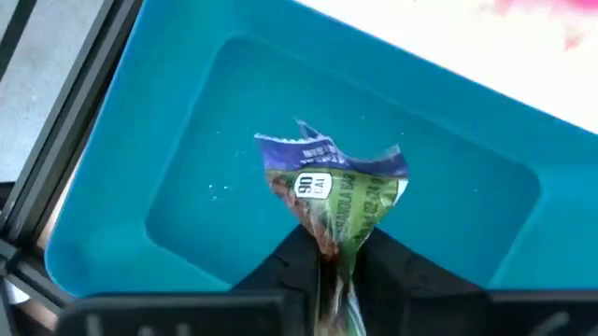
Input: What's the extra depth of the point at (41, 153) beyond the point at (314, 214) (millimetres)? Just the number.
Output: 137
Input: how far away is the green-and-blue granola bar at (334, 190) from the point at (314, 214)
I need it in millimetres. Just the number.
Output: 8
Input: the camera and the green-and-blue granola bar at (334, 190) more than 120 mm apart? Reply YES or NO.
Output: NO
Input: What's the range from the camera to the point at (216, 288) (millimetres)? Just the number.
Output: 211
Input: Depth estimate for the point at (379, 84), please. I need it in millimetres. Just the number.
Output: 180
Input: how far is it the point at (379, 84) to the point at (194, 204)
I need it in millimetres. Just the number.
Output: 147
